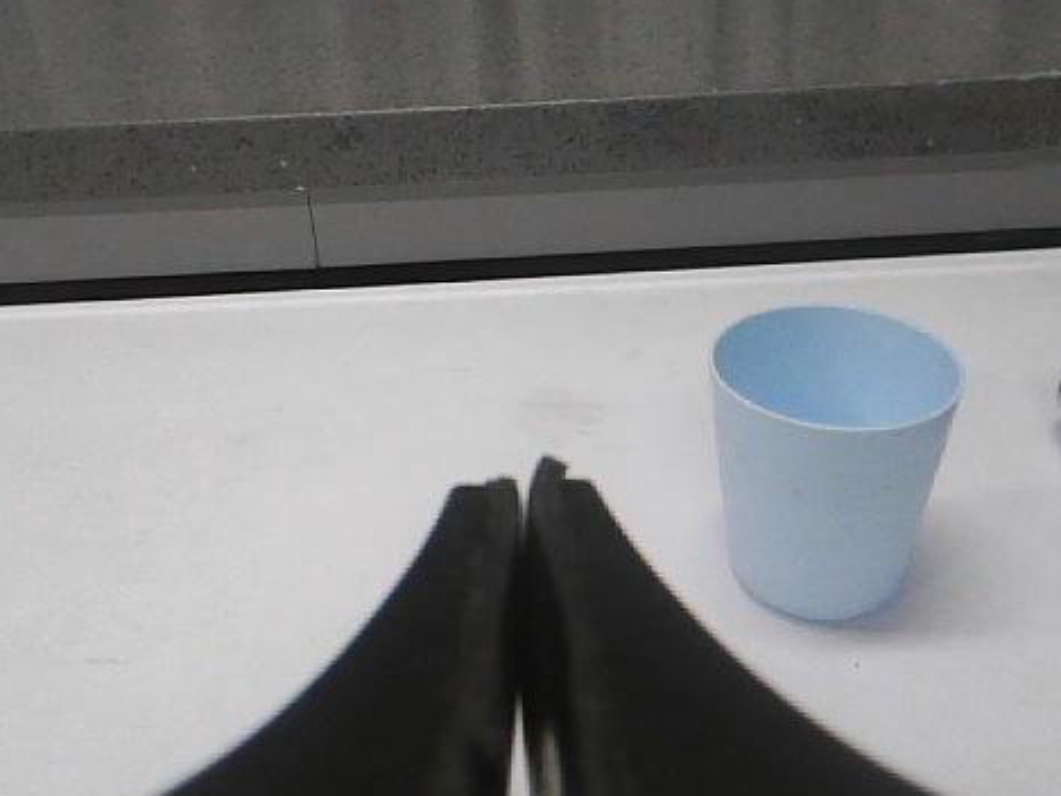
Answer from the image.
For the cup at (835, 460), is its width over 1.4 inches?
yep

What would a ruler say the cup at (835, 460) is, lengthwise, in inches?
Estimated 4.1 inches.

